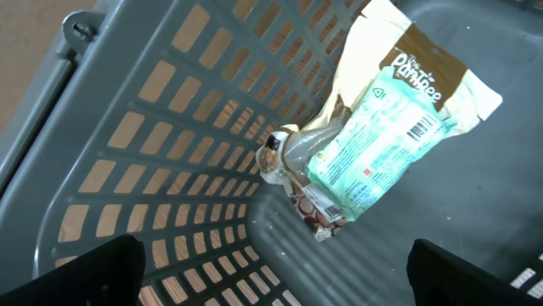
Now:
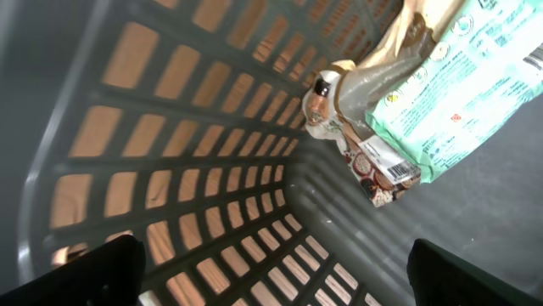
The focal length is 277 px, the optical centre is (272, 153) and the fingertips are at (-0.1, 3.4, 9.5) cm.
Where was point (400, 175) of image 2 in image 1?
[334, 215]
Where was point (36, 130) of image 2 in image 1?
[62, 174]
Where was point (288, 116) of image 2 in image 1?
[246, 164]
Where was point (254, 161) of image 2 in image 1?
[219, 199]
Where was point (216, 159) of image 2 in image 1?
[186, 197]
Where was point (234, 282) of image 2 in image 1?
[191, 296]
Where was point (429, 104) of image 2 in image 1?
[347, 161]
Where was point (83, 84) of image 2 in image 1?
[95, 147]
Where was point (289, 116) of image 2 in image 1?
[247, 164]
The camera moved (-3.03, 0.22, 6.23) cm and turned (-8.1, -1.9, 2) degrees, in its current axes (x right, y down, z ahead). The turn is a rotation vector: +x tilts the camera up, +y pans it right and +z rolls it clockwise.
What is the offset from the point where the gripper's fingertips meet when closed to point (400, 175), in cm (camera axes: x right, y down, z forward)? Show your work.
Same point in image 1: (334, 215)
Lens distortion: small
With the camera's turn undone = (334, 215) rotated by (8.1, 1.9, -2) degrees = (344, 173)
Parallax in x = 344 − 400 = -56 px
Pixels from centre = 344 − 272 = 72 px
Depth = (focal length × move right − pixels from centre × move ahead) ÷ parallax = (277 × (-3.03) − 72 × 6.23) ÷ (-56) = (-839.31 − 448.56) ÷ (-56) = -1287.87 ÷ (-56) = 23.0 cm
Right of the camera = (x − centre x) × depth ÷ focal length = (400 − 272) × 23.0 ÷ 277 = 10.6 cm
Down from the camera = (y − centre y) × depth ÷ focal length = (175 − 153) × 23.0 ÷ 277 = 1.8 cm
From the fingertips = (right, down, depth) − fingertips = (10.6, 1.8, 23.0) − (-0.1, 3.4, 9.5) = (10.7, -1.6, 13.5) cm
Between the fingers? no
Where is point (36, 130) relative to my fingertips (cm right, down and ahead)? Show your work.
Same point in image 1: (62, 174)
Lens distortion: small
With the camera's turn undone = (62, 174) rotated by (8.1, 1.9, -2) degrees = (77, 142)
Parallax in x = 77 − 36 = 41 px
Pixels from centre = 77 − 272 = -195 px
Depth = (focal length × move right − pixels from centre × move ahead) ÷ parallax = (277 × (-3.03) − (-195) × 6.23) ÷ 41 = (-839.31 − (-1214.85)) ÷ 41 = 375.54 ÷ 41 = 9.2 cm
Right of the camera = (x − centre x) × depth ÷ focal length = (36 − 272) × 9.2 ÷ 277 = -7.8 cm
Down from the camera = (y − centre y) × depth ÷ focal length = (130 − 153) × 9.2 ÷ 277 = -0.8 cm
From the fingertips = (right, down, depth) − fingertips = (-7.8, -0.8, 9.2) − (-0.1, 3.4, 9.5) = (-7.7, -4.2, -0.3) cm
Between the fingers? no
